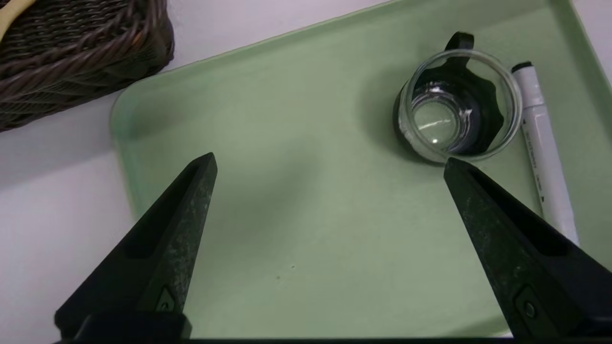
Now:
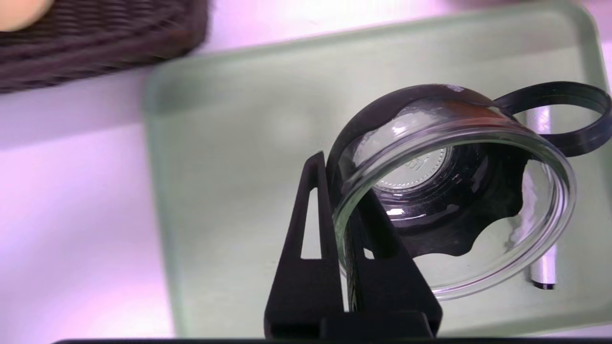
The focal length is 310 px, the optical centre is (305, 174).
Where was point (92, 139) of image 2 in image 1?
[64, 175]
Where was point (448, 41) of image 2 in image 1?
[417, 19]
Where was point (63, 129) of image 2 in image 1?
[33, 170]
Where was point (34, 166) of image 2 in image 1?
[4, 214]
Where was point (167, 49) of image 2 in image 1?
[123, 58]
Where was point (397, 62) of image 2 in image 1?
[369, 47]
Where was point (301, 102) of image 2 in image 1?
[278, 103]
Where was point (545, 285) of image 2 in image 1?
hidden
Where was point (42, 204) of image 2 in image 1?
[17, 254]
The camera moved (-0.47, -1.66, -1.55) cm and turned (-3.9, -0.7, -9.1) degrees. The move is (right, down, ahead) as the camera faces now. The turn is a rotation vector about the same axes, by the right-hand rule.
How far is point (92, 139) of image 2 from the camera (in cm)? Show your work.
Same point in image 1: (64, 175)
Lens distortion: small
With the camera's turn undone = (64, 175) rotated by (3.9, 0.7, 9.1) degrees = (73, 116)
Parallax in y = 116 - 139 = -23 px
Pixels from centre = 116 - 174 = -58 px
Depth = (focal length * move down - pixels from centre * move ahead) / parallax = (310 * (-1.66) - (-58) * (-1.55)) / (-23) = (-514.6 - 89.9) / (-23) = -604.5 / (-23) = 26.3 cm
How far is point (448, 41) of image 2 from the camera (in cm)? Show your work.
Same point in image 1: (417, 19)
Lens distortion: small
With the camera's turn undone = (417, 19) rotated by (3.9, 0.7, 9.1) degrees = (451, 12)
Parallax in y = 12 - 41 = -29 px
Pixels from centre = 12 - 174 = -162 px
Depth = (focal length * move down - pixels from centre * move ahead) / parallax = (310 * (-1.66) - (-162) * (-1.55)) / (-29) = (-514.6 - 251.1) / (-29) = -765.7 / (-29) = 26.4 cm
